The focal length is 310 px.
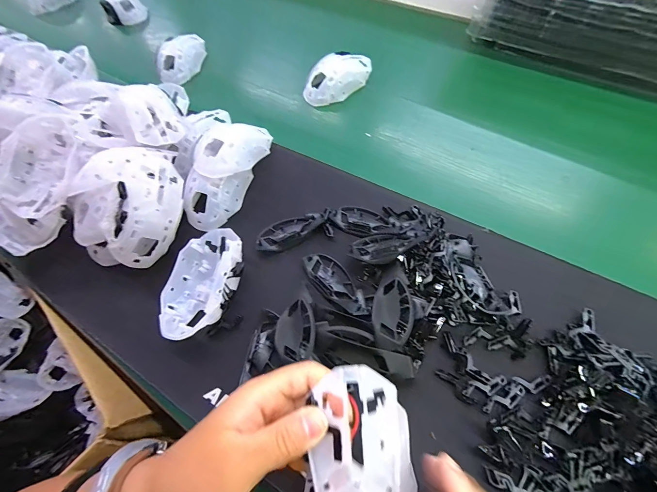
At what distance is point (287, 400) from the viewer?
19.4cm

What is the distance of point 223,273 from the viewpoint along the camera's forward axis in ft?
0.94

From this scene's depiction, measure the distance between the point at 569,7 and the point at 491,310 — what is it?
45.0 cm

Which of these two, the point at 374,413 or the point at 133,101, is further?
the point at 133,101

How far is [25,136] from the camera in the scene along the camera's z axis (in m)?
0.33

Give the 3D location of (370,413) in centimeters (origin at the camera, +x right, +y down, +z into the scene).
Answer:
(2.5, 10.1, 18.3)

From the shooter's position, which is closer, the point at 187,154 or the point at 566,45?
the point at 187,154

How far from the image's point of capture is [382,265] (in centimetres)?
30.5

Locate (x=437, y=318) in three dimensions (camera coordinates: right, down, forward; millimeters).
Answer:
(100, 67, 281)

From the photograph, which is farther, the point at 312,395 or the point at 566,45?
the point at 566,45

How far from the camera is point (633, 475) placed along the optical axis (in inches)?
8.42

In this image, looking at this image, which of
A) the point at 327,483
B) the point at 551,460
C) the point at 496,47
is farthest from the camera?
the point at 496,47

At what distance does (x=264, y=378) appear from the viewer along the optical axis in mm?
196

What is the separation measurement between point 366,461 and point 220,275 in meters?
0.19

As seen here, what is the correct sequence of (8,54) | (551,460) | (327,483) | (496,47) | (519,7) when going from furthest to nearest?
(496,47) → (519,7) → (8,54) → (551,460) → (327,483)

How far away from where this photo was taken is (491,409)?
0.815 ft

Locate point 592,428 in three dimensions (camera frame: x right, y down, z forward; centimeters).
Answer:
(20.0, 13.9, 23.1)

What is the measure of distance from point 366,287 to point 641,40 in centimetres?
50.1

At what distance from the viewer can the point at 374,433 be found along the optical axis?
179mm

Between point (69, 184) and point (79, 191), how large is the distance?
0.03 meters

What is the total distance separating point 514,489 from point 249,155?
391 millimetres

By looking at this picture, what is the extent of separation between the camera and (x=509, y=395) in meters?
0.25

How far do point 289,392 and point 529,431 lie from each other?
196 millimetres
